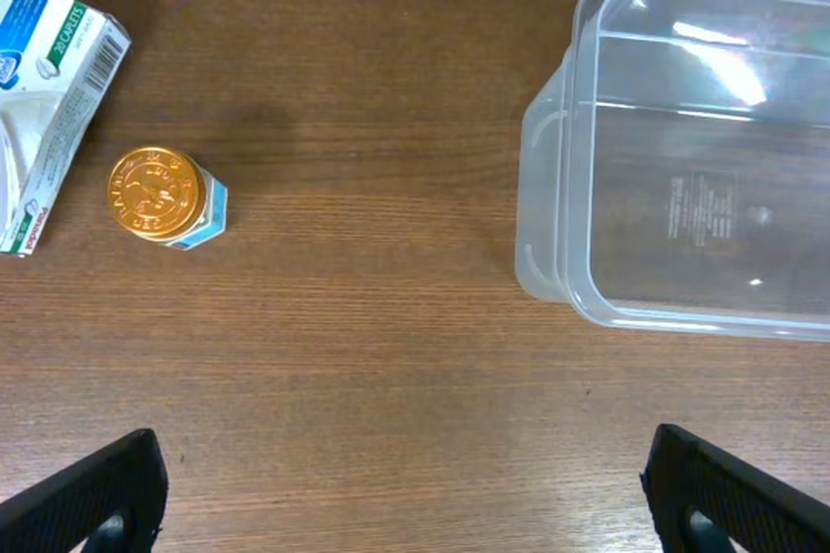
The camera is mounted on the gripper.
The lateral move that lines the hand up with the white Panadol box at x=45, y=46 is 6.6 in to the left.
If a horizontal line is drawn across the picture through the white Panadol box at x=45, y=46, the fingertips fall below it.
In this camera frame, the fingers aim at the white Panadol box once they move up.
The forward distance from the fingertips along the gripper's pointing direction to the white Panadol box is 7.0 in.
